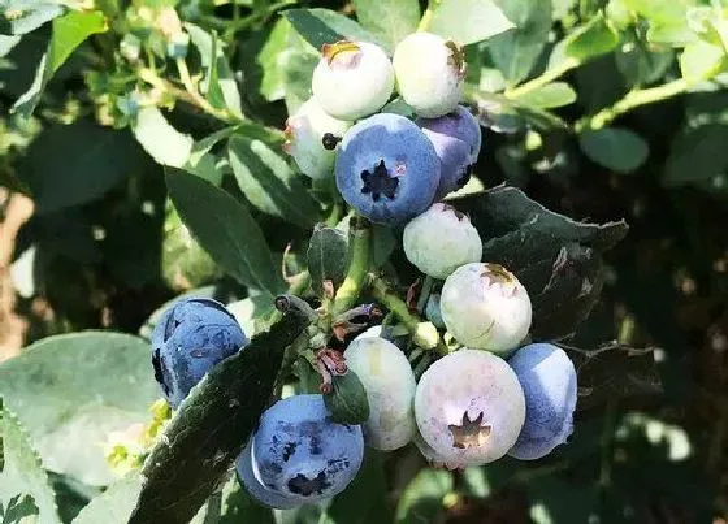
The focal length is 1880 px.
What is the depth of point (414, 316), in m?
0.272
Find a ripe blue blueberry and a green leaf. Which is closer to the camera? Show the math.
Ripe blue blueberry: pixel (304, 450), depth ~ 25.2 cm
Green leaf: pixel (544, 255), depth ~ 28.2 cm
Compare the depths: 25.2 < 28.2
Answer: ripe blue blueberry
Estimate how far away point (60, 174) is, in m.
0.378
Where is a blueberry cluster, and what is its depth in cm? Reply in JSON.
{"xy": [441, 247], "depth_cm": 26.6}
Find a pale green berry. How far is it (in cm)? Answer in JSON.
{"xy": [469, 408], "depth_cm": 25.1}
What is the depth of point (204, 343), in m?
0.258
